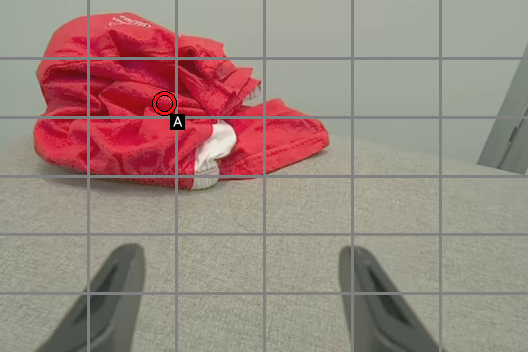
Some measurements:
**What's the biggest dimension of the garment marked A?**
24.7 centimeters

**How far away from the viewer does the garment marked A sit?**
36.2 centimeters

